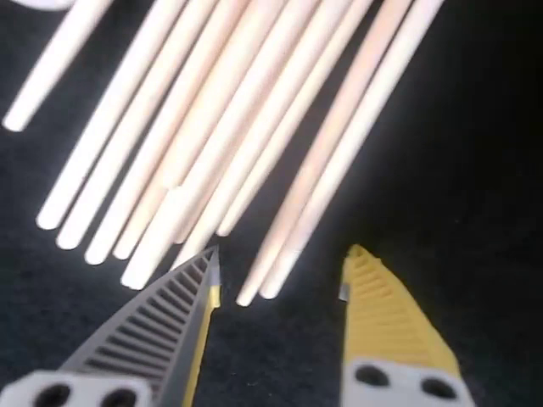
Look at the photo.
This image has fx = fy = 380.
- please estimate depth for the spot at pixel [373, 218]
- 119 mm
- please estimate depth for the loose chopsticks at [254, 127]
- 112 mm
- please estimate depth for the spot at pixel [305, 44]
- 103 mm
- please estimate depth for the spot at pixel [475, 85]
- 103 mm
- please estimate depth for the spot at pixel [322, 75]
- 106 mm
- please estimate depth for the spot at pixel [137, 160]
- 119 mm
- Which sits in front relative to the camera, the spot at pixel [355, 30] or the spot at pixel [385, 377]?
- the spot at pixel [385, 377]
